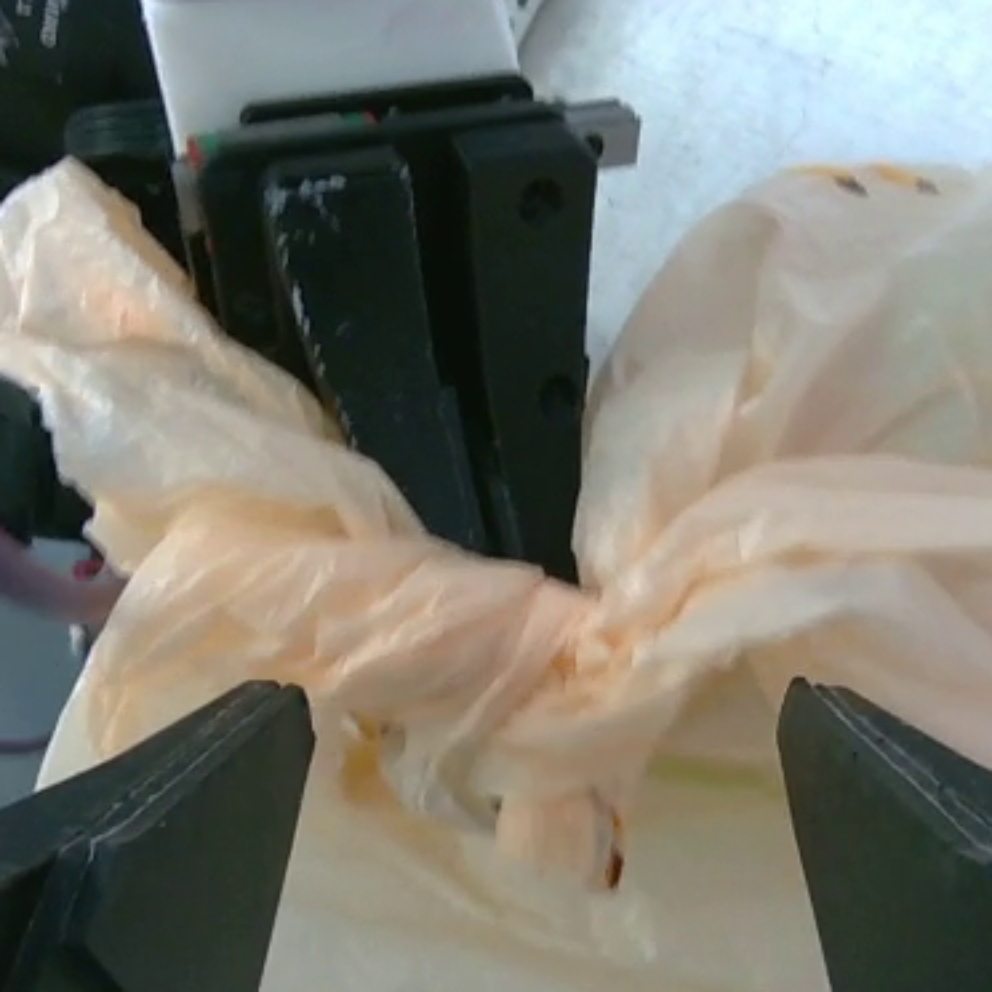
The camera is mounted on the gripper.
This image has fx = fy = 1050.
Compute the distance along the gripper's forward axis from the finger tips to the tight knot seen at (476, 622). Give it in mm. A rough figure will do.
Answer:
14
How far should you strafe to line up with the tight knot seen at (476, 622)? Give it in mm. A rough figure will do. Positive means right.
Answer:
-7
